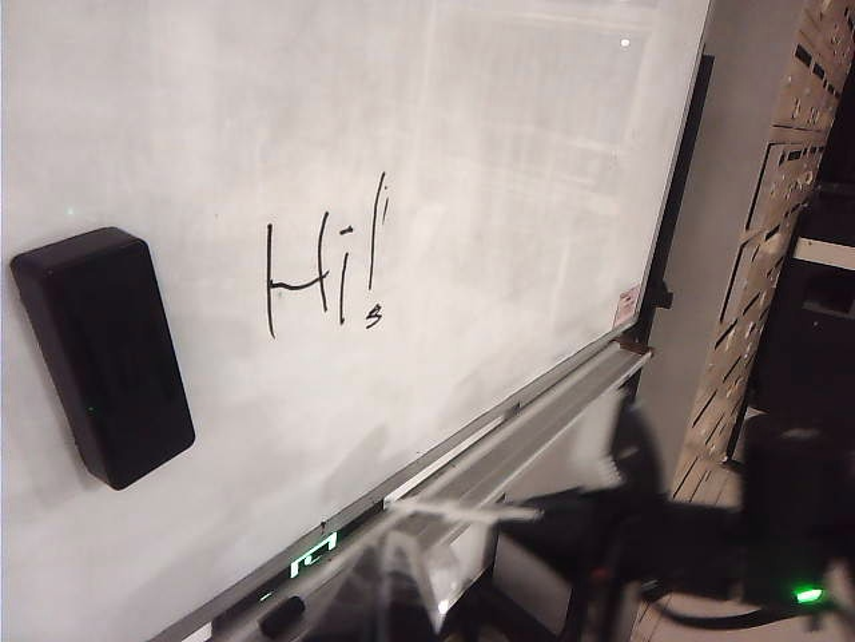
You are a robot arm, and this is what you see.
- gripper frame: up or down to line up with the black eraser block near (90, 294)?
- Down.
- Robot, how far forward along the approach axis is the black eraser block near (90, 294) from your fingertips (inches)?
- Approx. 6.7 inches.
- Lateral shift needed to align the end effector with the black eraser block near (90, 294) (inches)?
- 5.7 inches left.
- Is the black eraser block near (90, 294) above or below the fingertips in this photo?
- Above.
